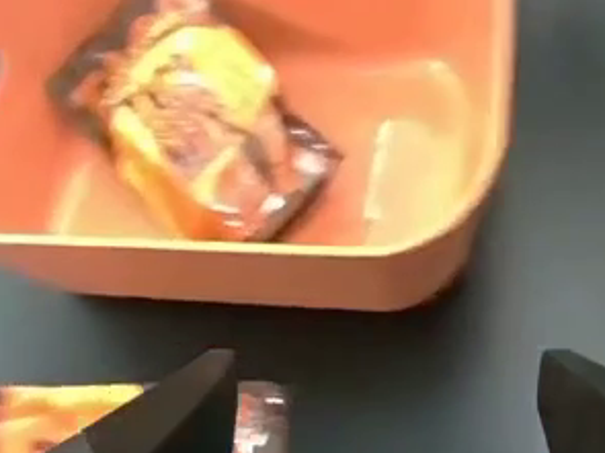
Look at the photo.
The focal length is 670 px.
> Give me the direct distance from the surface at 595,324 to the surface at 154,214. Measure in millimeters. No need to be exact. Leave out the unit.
179
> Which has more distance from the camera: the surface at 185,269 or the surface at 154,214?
surface at 154,214
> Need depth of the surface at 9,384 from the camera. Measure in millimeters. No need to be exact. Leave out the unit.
269
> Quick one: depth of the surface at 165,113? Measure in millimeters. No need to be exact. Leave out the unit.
271
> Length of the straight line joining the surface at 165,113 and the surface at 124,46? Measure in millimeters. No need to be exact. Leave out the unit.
40
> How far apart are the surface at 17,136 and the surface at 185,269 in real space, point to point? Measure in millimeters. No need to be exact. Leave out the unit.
125
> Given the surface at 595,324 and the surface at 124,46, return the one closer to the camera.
surface at 595,324
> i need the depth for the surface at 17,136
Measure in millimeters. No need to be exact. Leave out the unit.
280
